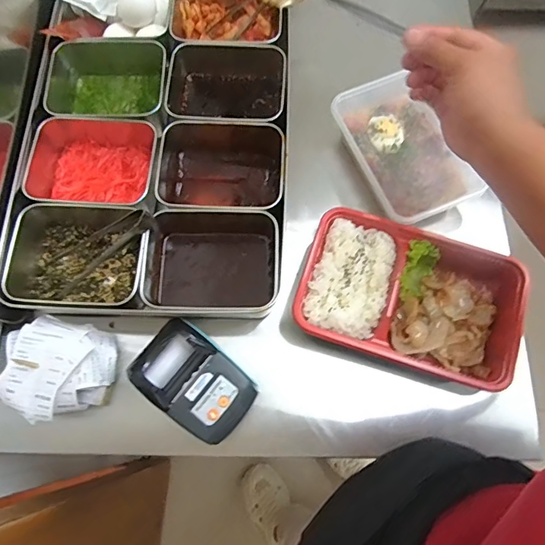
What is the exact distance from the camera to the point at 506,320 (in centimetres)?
45.3

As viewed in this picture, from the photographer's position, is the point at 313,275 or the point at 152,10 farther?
the point at 152,10

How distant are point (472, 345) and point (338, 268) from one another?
0.514 ft

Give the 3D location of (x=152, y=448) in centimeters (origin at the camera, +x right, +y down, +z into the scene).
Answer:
(-12.3, 18.1, 45.7)

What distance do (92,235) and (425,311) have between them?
37.4cm

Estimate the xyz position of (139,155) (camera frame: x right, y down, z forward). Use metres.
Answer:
(-0.158, -0.139, 0.527)

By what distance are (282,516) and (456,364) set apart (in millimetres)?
830

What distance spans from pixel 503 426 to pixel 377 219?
0.820ft

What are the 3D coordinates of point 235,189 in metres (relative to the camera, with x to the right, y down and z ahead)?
(-0.044, -0.100, 0.535)

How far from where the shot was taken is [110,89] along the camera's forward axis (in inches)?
21.93

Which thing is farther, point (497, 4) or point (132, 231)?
point (497, 4)

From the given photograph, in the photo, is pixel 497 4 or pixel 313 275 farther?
pixel 497 4

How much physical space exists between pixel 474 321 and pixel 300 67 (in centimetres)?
44.0

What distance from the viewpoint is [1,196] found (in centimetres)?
45.7

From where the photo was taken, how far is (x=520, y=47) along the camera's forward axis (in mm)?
1578

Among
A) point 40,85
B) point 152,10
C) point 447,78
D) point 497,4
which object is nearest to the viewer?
point 447,78

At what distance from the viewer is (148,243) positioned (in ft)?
1.48

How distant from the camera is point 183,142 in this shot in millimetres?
520

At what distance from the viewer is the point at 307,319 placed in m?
0.45

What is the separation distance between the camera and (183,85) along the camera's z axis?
0.54 m

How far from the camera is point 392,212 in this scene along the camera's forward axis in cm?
46.5

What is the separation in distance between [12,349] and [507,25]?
5.788 ft

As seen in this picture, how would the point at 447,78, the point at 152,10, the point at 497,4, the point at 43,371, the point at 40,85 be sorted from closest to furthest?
the point at 447,78, the point at 43,371, the point at 40,85, the point at 152,10, the point at 497,4
